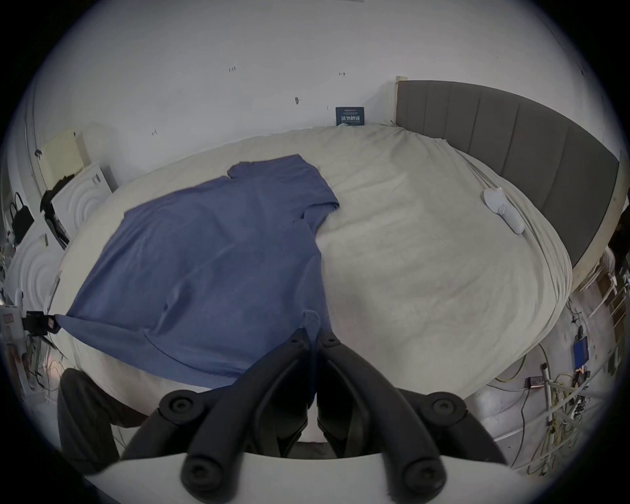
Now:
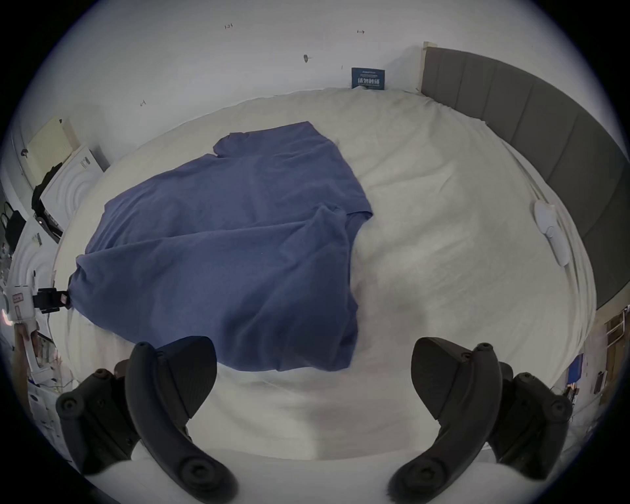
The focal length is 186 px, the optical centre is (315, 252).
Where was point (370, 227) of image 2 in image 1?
[337, 213]
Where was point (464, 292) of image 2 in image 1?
[408, 246]
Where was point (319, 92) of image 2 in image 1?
[309, 131]
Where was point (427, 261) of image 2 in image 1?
[377, 229]
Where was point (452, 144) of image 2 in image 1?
[408, 160]
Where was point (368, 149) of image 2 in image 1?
[340, 170]
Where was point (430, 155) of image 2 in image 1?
[387, 170]
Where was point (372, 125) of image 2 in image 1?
[346, 154]
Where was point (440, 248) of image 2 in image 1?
[387, 222]
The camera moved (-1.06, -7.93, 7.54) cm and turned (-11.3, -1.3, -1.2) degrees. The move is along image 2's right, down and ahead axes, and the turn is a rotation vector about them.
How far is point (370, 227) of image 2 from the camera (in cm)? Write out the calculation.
Same point in image 1: (337, 213)
Lens distortion: small
Without the rotation = (337, 213) rotated by (11.3, 1.3, 1.2) degrees = (344, 173)
Shift in y = 173 − 227 = -54 px
Pixels from centre = 173 − 252 = -79 px
Depth = (focal length × move down − pixels from centre × move ahead) / shift = (186 × (-7.93) − (-79) × 7.54) / (-54) = (-1474.98 − (-595.66)) / (-54) = -879.32 / (-54) = 16.3 cm
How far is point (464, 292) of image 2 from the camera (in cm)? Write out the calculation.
Same point in image 1: (408, 246)
Lens distortion: too large to triangulate
Estimated depth ≈ 12.4 cm
